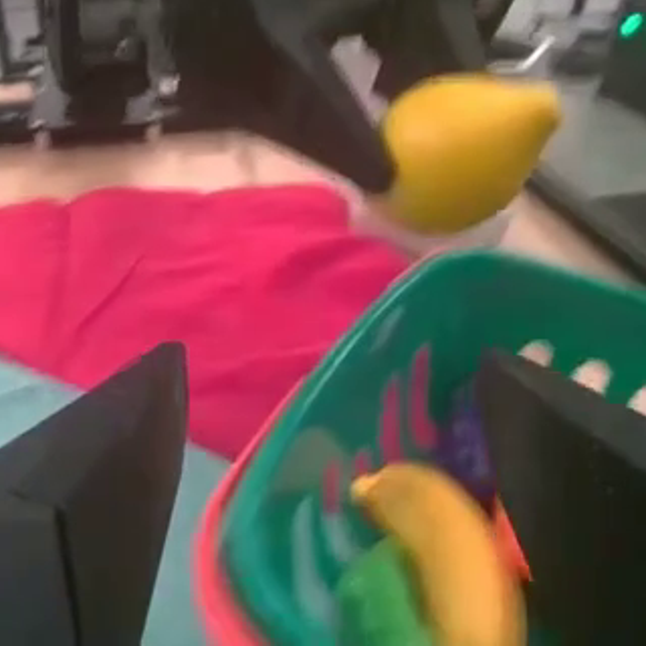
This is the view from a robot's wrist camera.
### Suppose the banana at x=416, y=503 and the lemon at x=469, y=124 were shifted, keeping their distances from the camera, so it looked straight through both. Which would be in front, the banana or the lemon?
The lemon.

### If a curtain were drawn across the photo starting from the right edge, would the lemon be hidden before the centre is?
Yes.

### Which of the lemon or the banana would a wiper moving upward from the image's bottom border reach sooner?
The banana.

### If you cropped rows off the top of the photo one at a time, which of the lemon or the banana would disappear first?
The lemon.

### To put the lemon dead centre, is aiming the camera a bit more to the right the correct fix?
Yes.

